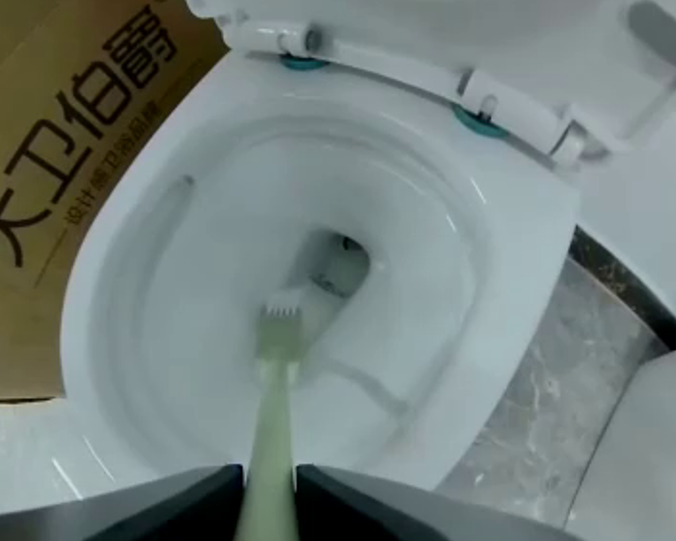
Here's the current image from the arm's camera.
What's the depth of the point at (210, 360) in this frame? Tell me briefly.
That's 28.9 cm.
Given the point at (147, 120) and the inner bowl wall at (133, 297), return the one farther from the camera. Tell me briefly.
The point at (147, 120) is further away.
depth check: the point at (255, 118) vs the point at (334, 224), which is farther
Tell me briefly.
The point at (334, 224) is further.
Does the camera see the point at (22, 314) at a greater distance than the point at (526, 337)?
Yes.
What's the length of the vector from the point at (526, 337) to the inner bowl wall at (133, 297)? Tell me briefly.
It's about 33.5 cm.
